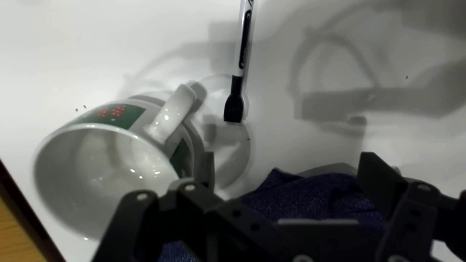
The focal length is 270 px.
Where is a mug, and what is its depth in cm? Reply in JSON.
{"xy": [118, 152], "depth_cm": 26.5}
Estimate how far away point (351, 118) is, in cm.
26.6
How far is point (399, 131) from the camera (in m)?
0.27
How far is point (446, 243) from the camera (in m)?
0.12
